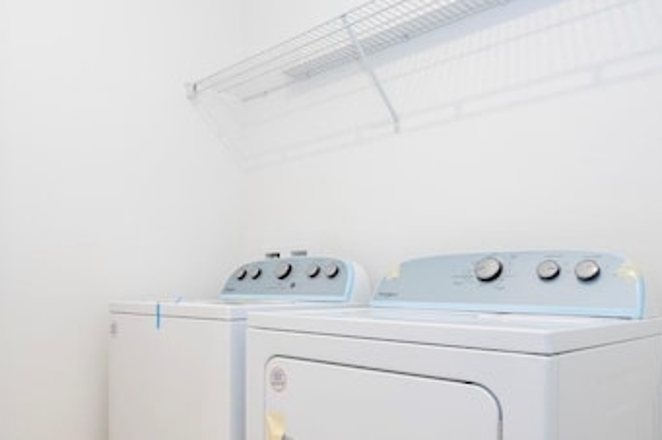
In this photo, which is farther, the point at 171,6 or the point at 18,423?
the point at 171,6

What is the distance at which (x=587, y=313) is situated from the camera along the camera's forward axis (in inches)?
52.0

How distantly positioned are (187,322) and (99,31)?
118cm

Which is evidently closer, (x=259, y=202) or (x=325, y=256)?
(x=325, y=256)

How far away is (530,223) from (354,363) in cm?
78

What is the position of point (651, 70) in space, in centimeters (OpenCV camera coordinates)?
(72, -34, 152)

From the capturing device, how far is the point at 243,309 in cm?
138

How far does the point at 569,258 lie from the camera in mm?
1405

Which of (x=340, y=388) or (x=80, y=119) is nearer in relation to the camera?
(x=340, y=388)

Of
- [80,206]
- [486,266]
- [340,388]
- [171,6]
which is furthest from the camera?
[171,6]

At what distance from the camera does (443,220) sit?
180 cm

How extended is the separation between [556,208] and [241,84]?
134cm

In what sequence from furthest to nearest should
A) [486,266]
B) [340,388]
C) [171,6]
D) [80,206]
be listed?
[171,6] → [80,206] → [486,266] → [340,388]

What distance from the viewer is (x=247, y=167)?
2.41 m

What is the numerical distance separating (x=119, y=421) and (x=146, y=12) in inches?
60.7

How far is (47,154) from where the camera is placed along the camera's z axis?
173cm

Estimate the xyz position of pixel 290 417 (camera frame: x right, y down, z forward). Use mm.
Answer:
(-91, 440, 1173)

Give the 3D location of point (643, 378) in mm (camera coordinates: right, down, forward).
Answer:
(613, 330, 1222)

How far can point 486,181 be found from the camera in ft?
5.69

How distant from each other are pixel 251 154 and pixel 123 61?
2.15 feet

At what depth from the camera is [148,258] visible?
200 cm

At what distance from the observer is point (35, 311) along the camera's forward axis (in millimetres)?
1629

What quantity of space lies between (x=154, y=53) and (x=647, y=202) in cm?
168
